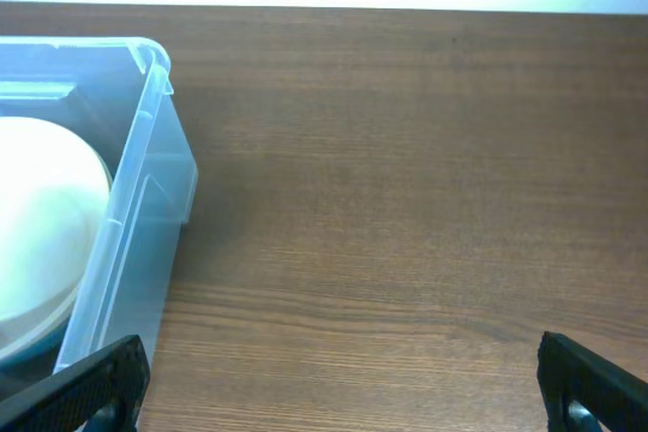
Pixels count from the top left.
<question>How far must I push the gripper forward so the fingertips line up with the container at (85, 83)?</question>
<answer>0.27 m.</answer>
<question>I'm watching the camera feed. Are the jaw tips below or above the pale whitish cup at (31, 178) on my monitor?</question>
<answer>Below.</answer>
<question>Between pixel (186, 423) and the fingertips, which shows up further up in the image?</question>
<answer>The fingertips.</answer>
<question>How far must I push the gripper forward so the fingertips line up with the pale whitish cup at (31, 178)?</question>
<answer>0.26 m.</answer>
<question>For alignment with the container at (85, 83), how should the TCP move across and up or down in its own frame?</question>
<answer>0.21 m to the left and 0.04 m up.</answer>
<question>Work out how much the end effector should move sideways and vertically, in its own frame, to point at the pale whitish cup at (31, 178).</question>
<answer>0.28 m to the left and 0.04 m down.</answer>
